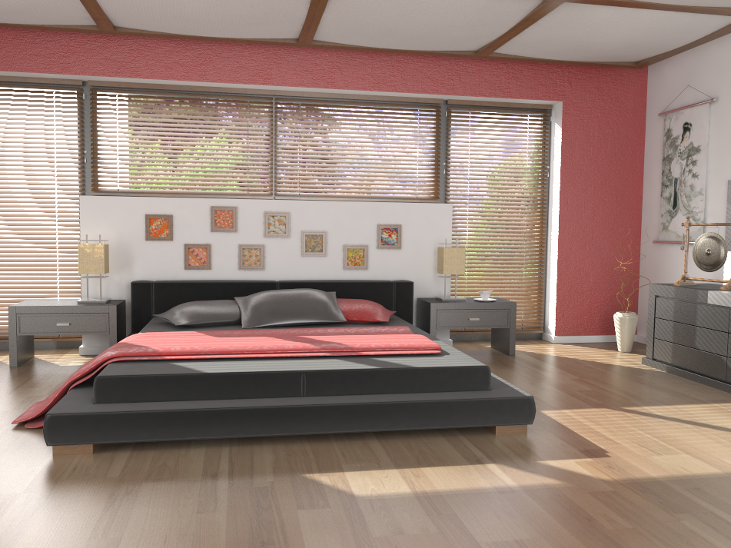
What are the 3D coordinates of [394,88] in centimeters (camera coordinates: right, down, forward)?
(24, -152, 559)

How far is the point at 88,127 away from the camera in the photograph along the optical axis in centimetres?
538

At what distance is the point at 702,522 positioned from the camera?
227cm

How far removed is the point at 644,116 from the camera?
601cm

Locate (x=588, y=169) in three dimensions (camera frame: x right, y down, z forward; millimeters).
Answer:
(1949, -914, 5951)

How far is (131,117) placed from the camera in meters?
5.46

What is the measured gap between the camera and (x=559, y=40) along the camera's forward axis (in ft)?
15.9

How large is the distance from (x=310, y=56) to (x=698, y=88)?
10.1 feet

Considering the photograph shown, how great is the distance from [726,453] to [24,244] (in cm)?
500

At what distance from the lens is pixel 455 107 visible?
589 centimetres

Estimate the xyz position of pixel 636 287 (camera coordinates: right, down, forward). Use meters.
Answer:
(2.44, 0.12, 6.11)

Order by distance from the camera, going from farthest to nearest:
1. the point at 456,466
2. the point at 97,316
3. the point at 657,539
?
1. the point at 97,316
2. the point at 456,466
3. the point at 657,539

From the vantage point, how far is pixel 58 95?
536 centimetres

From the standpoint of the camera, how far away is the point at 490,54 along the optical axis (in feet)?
17.8

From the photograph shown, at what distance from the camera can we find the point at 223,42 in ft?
17.5

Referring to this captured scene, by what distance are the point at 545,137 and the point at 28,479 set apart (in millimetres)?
4897

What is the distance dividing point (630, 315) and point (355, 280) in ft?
7.38

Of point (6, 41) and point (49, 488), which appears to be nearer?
point (49, 488)

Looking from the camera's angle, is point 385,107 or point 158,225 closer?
point 158,225

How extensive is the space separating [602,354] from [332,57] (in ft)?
10.6

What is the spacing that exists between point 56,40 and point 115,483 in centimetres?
382

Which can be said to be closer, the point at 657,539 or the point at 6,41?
the point at 657,539

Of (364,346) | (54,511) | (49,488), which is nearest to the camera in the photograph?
(54,511)
